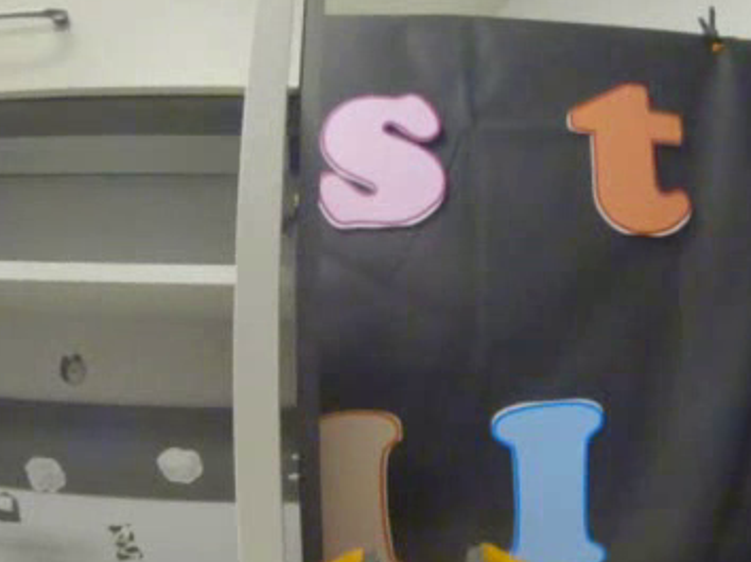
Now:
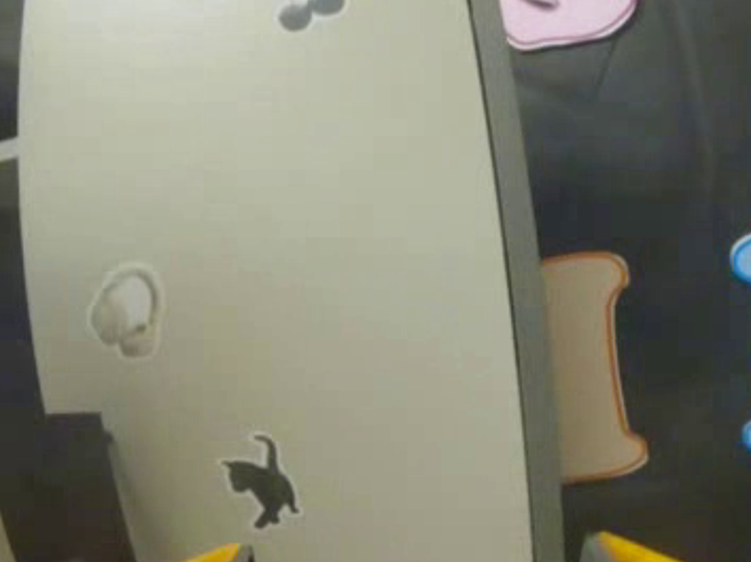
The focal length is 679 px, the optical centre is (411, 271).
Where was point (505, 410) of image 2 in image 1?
[287, 548]
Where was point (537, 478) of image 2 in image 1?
out of view
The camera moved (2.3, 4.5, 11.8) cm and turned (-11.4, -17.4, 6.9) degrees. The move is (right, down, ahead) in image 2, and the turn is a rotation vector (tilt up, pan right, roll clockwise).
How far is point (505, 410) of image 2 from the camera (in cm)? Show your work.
Match in image 1: (287, 548)
Lens distortion: too large to triangulate
Depth by eye ≈ 34.0 cm
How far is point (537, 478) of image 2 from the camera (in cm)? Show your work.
Match in image 1: out of view, so can't triangulate
Depth by eye ≈ 33.9 cm
